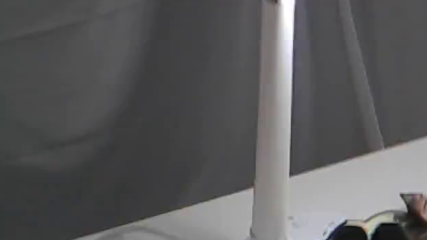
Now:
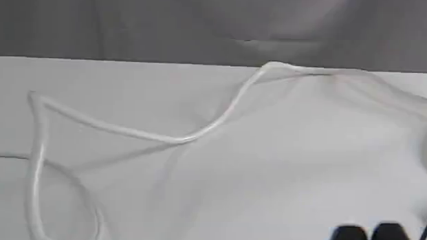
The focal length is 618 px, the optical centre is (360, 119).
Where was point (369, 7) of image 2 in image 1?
[144, 91]
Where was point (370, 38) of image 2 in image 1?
[153, 119]
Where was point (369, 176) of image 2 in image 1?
out of view
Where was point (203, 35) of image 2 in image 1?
out of view
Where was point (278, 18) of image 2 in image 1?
[50, 125]
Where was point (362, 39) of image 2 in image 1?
[145, 122]
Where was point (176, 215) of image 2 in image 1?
out of view
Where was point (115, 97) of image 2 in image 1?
out of view
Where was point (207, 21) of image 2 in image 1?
out of view
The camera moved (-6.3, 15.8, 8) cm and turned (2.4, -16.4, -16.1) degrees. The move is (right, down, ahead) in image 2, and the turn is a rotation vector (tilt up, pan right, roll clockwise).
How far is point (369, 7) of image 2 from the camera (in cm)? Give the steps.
Same point in image 1: (144, 91)
Lens distortion: small
Corrected for the turn = (144, 91) rotated by (-2.4, 16.4, 16.1) degrees = (339, 86)
Disparity in y = 86 − 7 = 79 px
Pixels from centre = 86 − 119 = -33 px
Depth = (focal length × move down − pixels from centre × move ahead) ÷ disparity = (618 × 15.8 − (-33) × 8) ÷ 79 = (9764.4 − (-264)) ÷ 79 = 10028.4 ÷ 79 = 126.9 cm
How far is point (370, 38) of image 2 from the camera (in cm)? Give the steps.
Same point in image 1: (153, 119)
Lens distortion: small
Corrected for the turn = (153, 119) rotated by (-2.4, 16.4, 16.1) degrees = (339, 114)
Disparity in y = 114 − 38 = 76 px
Pixels from centre = 114 − 119 = -5 px
Depth = (focal length × move down − pixels from centre × move ahead) ÷ disparity = (618 × 15.8 − (-5) × 8) ÷ 76 = (9764.4 − (-40)) ÷ 76 = 9804.4 ÷ 76 = 129.0 cm
